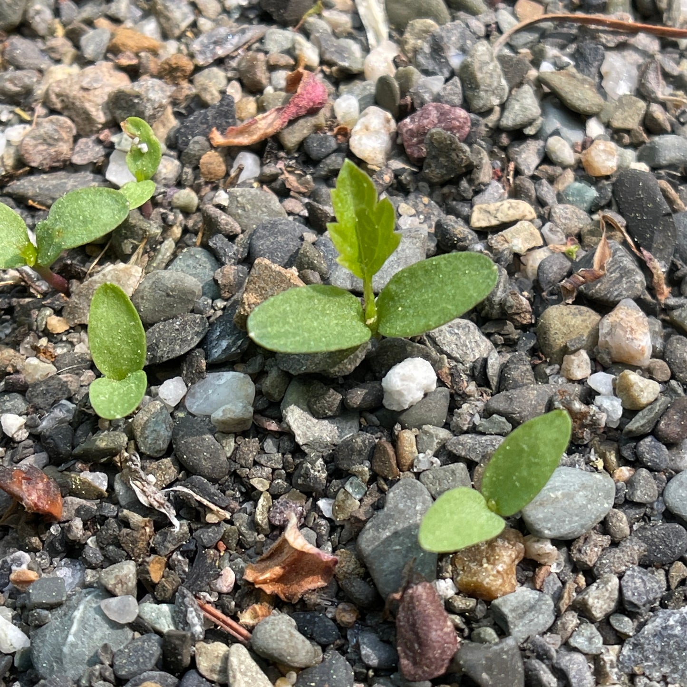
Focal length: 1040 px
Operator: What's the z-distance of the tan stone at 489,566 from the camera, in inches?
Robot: 4.4 in.
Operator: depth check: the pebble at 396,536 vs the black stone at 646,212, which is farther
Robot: The black stone.
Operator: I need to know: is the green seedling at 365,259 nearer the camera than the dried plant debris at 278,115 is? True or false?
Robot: True.
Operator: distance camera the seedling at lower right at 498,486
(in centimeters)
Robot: 11.2 cm.
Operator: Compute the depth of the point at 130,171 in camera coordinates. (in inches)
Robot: 5.8 in.
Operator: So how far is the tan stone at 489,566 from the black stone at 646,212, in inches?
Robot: 2.2 in.
